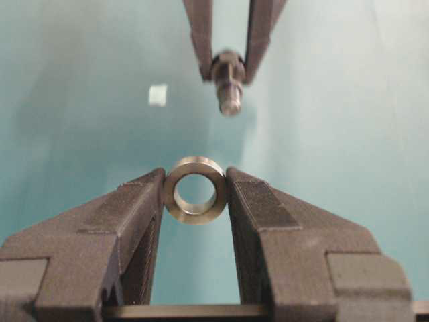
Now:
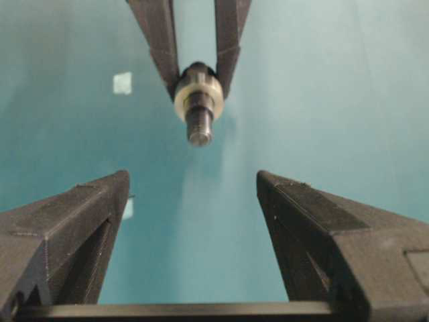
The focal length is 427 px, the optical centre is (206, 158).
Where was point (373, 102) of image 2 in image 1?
[378, 125]
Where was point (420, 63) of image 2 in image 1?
[424, 95]
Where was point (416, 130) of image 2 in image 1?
[418, 154]
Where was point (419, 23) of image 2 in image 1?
[424, 60]
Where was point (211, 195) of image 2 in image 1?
hidden
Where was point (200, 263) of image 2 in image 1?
[205, 258]
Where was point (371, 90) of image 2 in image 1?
[377, 114]
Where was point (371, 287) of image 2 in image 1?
on the gripper
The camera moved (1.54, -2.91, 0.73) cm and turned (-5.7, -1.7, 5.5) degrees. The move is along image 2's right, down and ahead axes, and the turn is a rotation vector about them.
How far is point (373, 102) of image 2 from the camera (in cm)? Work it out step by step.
Match in image 1: (378, 125)
Lens distortion: small
Corrected for the turn = (378, 125) rotated by (5.7, 1.7, -5.5) degrees = (389, 64)
Disparity in y = 64 − 102 = -38 px
Pixels from centre = 64 − 158 = -94 px
Depth = (focal length × move down − pixels from centre × move ahead) ÷ disparity = (427 × (-2.91) − (-94) × 0.73) ÷ (-38) = (-1242.57 − (-68.62)) ÷ (-38) = -1173.95 ÷ (-38) = 30.9 cm
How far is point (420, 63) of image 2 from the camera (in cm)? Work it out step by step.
Match in image 1: (424, 95)
Lens distortion: small
Corrected for the turn = (424, 95) rotated by (5.7, 1.7, -5.5) degrees = (436, 27)
Disparity in y = 27 − 63 = -36 px
Pixels from centre = 27 − 158 = -131 px
Depth = (focal length × move down − pixels from centre × move ahead) ÷ disparity = (427 × (-2.91) − (-131) × 0.73) ÷ (-36) = (-1242.57 − (-95.63)) ÷ (-36) = -1146.94 ÷ (-36) = 31.9 cm
